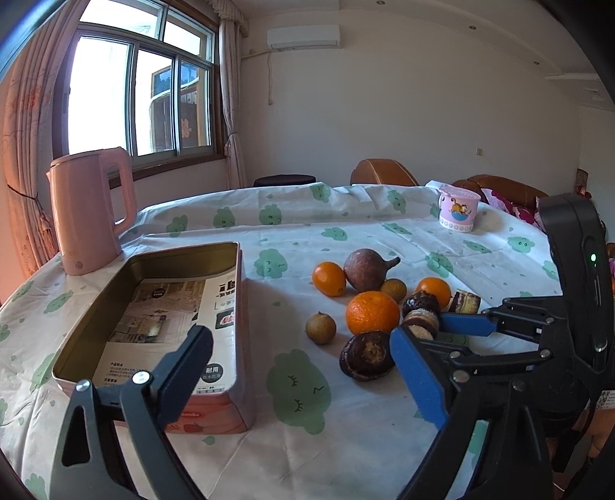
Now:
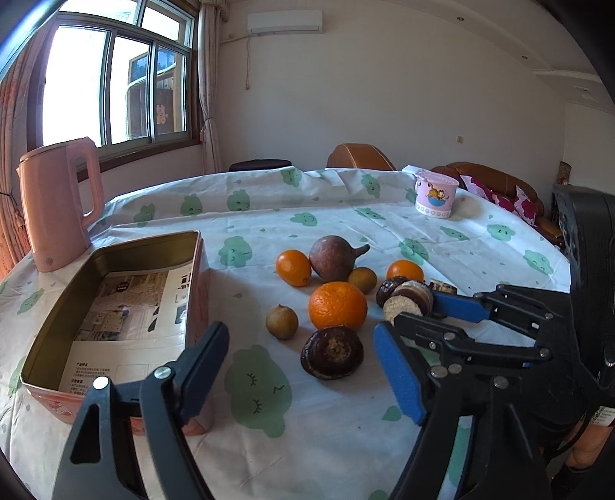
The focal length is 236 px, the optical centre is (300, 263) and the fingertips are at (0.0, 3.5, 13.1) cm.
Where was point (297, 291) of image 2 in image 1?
[332, 301]
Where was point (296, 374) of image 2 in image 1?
[335, 376]
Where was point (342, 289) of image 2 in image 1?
[377, 298]
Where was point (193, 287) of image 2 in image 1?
[238, 294]
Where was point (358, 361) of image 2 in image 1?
[392, 363]
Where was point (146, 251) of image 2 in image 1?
[183, 259]
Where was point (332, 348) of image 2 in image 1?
[369, 351]
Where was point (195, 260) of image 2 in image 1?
[237, 270]
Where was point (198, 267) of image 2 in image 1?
[240, 276]
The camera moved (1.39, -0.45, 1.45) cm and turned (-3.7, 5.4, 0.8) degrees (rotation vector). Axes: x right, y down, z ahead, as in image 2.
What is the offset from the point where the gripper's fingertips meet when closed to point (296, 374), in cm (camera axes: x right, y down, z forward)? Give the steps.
In image 1: (335, 376)
Lens distortion: too large to triangulate
Depth by eye: about 14.9 cm
Right of the camera: about -0.3 cm
Down from the camera: about 7.6 cm
Offset = (right, down, depth) - fingertips = (-0.3, 7.6, 14.9) - (0.0, 3.5, 13.1) = (-0.3, 4.1, 1.8) cm
If I closed now, would that point be between the fingertips? no
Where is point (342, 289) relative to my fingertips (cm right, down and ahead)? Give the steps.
In image 1: (377, 298)
Lens distortion: too large to triangulate
Depth by eye: about 17.6 cm
Right of the camera = (x - centre x) * depth / focal length = (342 - 300) * 17.6 / 236 = 3.1 cm
Down from the camera = (y - centre y) * depth / focal length = (289 - 263) * 17.6 / 236 = 1.9 cm
Offset = (right, down, depth) - fingertips = (3.1, 1.9, 17.6) - (0.0, 3.5, 13.1) = (3.1, -1.6, 4.5) cm
If I closed now, would that point be between the fingertips? no
